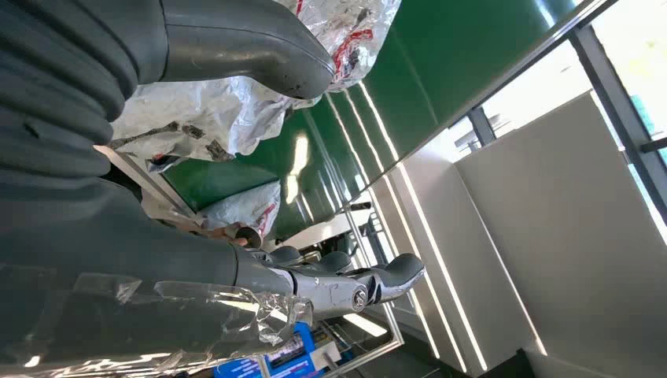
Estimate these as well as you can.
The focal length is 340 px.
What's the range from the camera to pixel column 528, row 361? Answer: approx. 227.6 centimetres
